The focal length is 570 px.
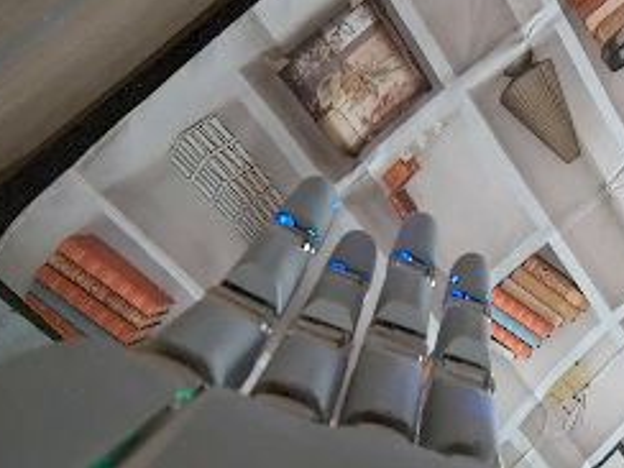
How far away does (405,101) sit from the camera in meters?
0.663

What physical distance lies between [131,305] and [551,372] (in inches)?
19.58

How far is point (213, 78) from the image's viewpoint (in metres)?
0.652

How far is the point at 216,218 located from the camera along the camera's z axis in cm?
67.8

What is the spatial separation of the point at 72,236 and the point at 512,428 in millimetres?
532

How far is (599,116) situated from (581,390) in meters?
0.342

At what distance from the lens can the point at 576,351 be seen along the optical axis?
69.8 cm

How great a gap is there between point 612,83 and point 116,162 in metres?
0.565

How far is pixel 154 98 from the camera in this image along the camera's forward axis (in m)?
0.656

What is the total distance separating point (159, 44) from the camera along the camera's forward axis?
66.0cm

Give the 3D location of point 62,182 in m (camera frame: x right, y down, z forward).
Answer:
(-0.227, -0.041, 0.657)

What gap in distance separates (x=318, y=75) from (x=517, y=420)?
0.463 metres

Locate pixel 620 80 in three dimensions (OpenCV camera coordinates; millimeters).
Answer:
(381, -182, 652)

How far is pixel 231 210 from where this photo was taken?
0.677 m

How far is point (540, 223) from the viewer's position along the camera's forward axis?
68.0 centimetres

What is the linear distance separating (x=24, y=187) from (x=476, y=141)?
0.491 meters

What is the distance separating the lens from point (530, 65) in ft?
2.121

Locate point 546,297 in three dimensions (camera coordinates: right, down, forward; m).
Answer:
(0.304, 0.076, 0.692)
